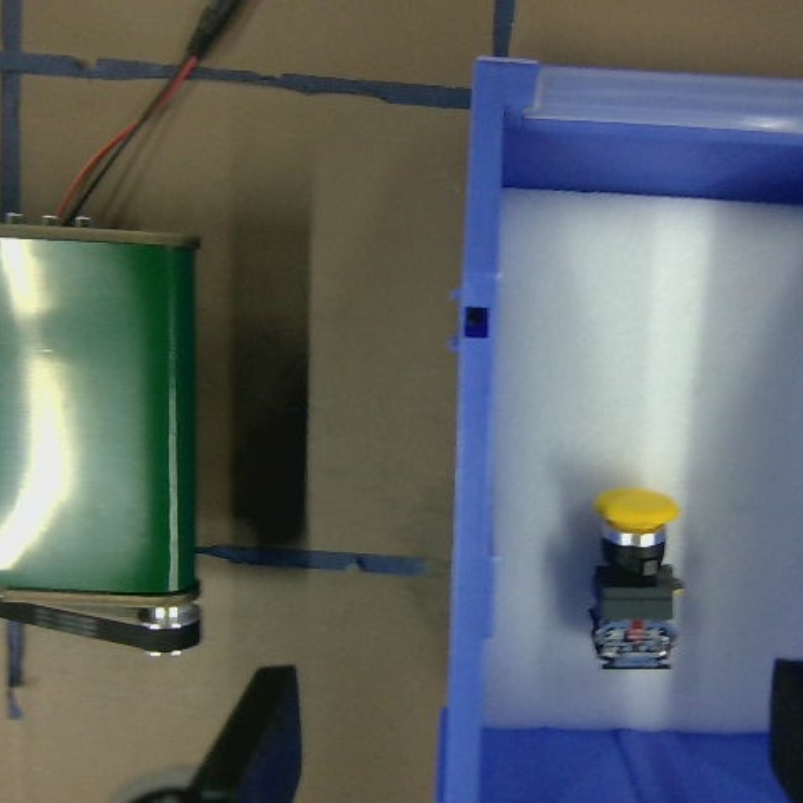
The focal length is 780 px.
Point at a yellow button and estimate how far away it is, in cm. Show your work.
Location: (628, 509)
Edges: (596, 510), (680, 510)
Apparent size = 680 − 596 = 84 px
True size ≈ 3.9 cm
Depth = focal length × true size ÷ apparent size = 780 × 3.9 ÷ 84 = 36.2 cm
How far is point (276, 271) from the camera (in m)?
0.39
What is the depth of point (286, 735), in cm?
13.8
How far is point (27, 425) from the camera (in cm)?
33.0
